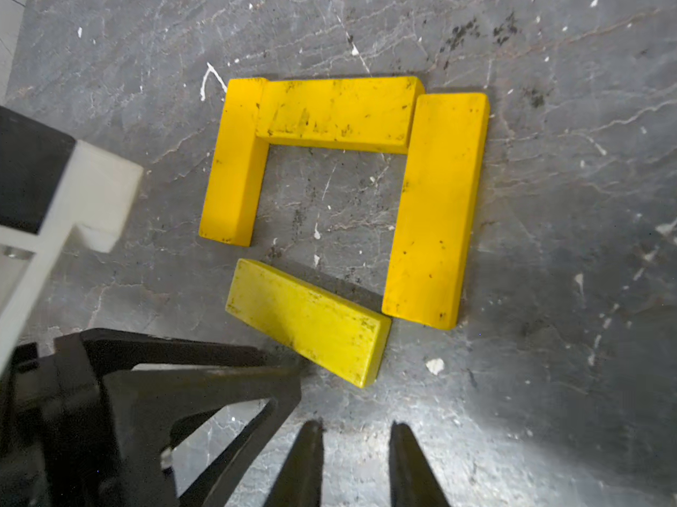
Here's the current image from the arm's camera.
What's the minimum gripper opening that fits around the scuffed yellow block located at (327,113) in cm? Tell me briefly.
About 3.2 centimeters.
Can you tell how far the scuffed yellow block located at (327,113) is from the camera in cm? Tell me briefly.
17.7 centimeters, roughly.
